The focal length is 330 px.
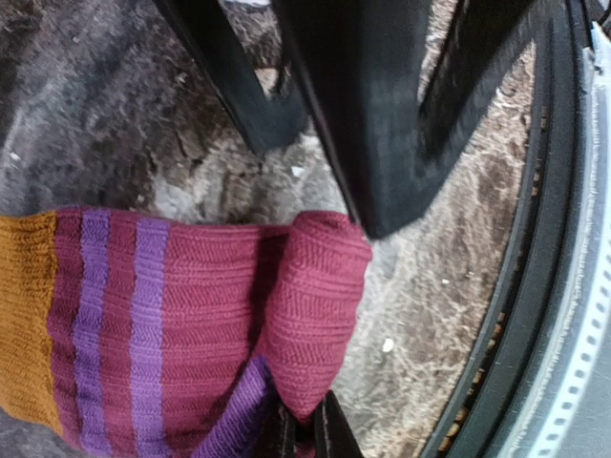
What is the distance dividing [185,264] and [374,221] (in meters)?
0.052

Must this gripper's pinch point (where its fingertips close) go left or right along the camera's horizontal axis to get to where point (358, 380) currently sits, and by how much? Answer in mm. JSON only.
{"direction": "right", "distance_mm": 20}

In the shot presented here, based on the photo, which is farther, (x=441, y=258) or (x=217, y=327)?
(x=441, y=258)

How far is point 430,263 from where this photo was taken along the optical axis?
118 mm

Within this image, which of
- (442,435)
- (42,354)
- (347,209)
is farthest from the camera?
(442,435)

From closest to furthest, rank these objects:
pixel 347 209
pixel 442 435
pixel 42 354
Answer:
1. pixel 347 209
2. pixel 42 354
3. pixel 442 435

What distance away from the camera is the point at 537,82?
141 millimetres

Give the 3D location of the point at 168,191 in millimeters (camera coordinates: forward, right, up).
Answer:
(100, -42, 13)

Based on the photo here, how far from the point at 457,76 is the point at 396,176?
0.019m

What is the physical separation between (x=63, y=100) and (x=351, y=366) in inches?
5.66

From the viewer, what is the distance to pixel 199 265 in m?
0.083

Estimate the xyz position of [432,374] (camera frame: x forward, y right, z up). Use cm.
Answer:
(11.7, 5.5, -5.9)

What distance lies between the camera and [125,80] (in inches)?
3.85

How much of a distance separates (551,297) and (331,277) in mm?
140

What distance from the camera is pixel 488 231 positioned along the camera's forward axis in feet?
0.412

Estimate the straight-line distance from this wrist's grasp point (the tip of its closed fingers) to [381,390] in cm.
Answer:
3.8

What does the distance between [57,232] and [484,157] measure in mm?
164

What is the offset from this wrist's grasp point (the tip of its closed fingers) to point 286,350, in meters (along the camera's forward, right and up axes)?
(-0.013, -0.005, 0.022)

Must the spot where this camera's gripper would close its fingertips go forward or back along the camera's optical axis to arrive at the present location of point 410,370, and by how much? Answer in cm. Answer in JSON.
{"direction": "forward", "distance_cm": 2.5}

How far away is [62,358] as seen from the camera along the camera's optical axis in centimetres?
7.5

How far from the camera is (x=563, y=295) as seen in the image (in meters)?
0.135

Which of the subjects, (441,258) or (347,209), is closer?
(347,209)

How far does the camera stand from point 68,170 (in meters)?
0.093

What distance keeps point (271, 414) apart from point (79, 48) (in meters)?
0.142

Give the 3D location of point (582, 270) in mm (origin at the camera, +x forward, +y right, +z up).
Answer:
(136, 162, -23)

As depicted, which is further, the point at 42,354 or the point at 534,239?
the point at 534,239

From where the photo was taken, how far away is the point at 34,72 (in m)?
0.089
